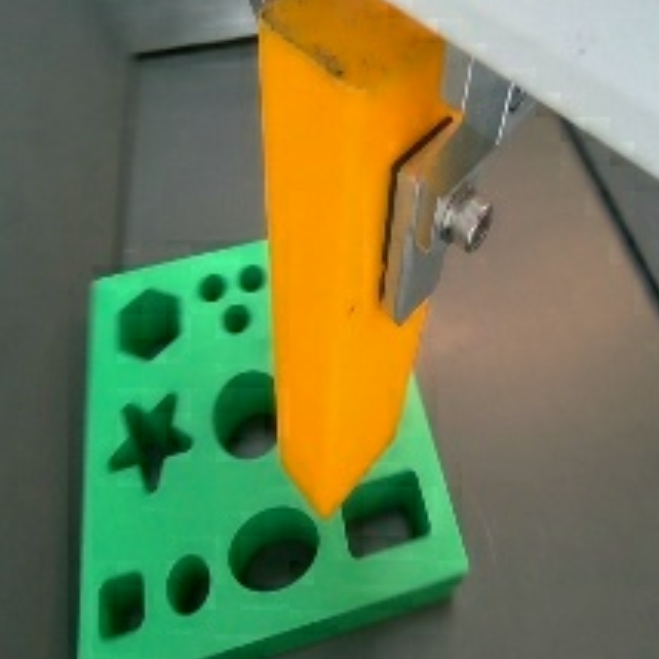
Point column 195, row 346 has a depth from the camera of 35.8 cm.
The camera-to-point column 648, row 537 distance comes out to 34.4 cm.
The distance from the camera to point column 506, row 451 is 37.5 cm.
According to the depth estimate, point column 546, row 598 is 32.6 cm from the camera.
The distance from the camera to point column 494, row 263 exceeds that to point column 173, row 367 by 10.9 cm.
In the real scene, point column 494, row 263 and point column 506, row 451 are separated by 14.7 cm, point to point.
